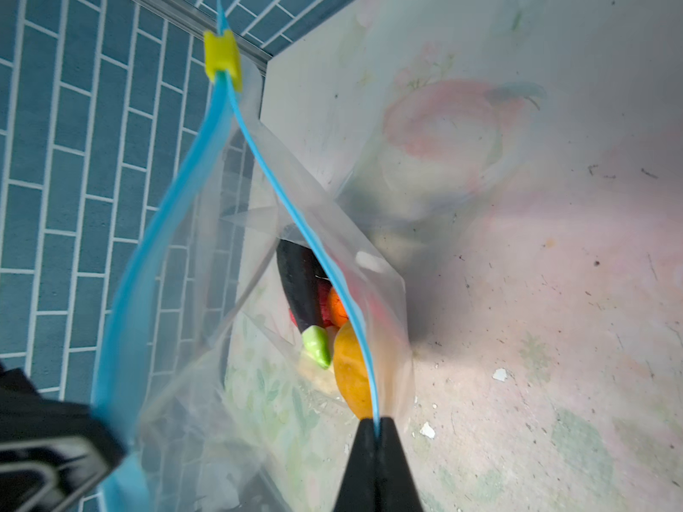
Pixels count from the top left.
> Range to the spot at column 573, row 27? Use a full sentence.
From the look of it, the spot at column 573, row 27 is 209 millimetres from the camera.
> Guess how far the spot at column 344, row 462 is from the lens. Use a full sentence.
The scene depth at the spot at column 344, row 462 is 351 millimetres.
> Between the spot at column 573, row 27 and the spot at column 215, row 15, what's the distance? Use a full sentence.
The spot at column 573, row 27 and the spot at column 215, row 15 are 619 millimetres apart.
